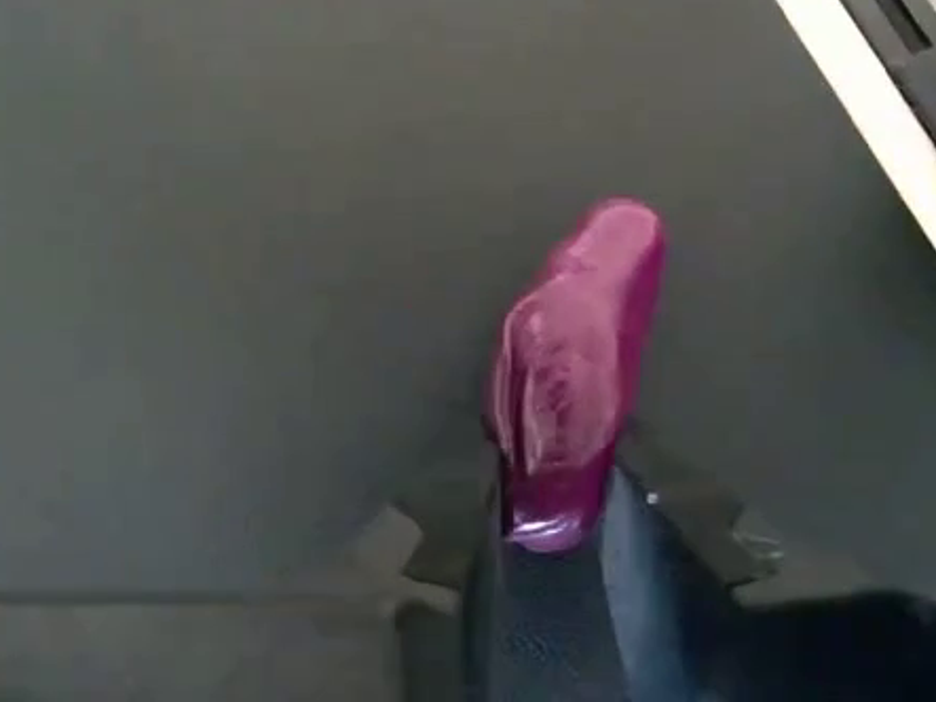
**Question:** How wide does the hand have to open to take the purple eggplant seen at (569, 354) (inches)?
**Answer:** 0.8 inches

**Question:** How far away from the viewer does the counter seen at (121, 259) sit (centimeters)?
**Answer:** That's 11.4 centimeters.

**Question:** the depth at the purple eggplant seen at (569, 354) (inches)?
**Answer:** 3.8 inches.

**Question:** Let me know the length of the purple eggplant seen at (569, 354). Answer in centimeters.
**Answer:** It's 5.4 centimeters long.

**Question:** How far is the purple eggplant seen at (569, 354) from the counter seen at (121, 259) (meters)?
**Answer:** Roughly 0.077 meters.

